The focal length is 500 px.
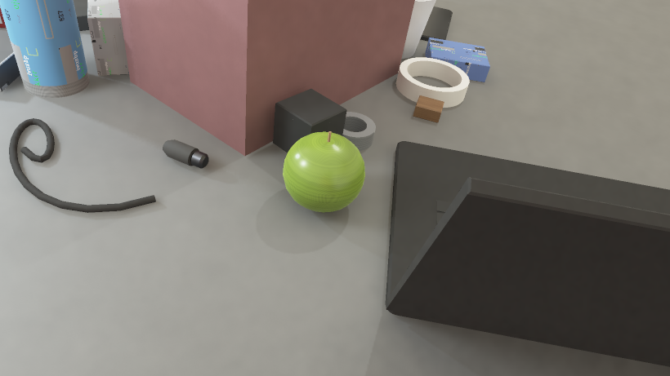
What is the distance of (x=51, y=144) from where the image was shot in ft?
1.627

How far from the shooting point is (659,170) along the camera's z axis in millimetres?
618

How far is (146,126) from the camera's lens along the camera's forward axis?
0.549 metres

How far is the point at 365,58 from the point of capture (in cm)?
63.1

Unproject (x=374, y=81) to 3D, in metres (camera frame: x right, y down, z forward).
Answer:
(0.054, -0.145, 0.681)

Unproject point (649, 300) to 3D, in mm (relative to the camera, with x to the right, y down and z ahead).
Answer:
(173, 62, 275)

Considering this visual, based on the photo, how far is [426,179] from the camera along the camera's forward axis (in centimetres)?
52.3

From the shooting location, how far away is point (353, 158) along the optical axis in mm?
447

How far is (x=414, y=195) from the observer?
500 mm

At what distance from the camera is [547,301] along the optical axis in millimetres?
307

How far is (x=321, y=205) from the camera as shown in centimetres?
44.9

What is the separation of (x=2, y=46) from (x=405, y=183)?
0.490 metres

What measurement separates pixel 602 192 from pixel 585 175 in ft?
0.097

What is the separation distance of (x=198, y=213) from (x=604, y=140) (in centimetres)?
52.2

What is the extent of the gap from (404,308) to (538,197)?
0.662ft

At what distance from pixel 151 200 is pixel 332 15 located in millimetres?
265

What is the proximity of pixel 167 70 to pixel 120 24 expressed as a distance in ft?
0.311

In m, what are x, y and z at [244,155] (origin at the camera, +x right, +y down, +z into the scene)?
(-0.095, -0.035, 0.532)
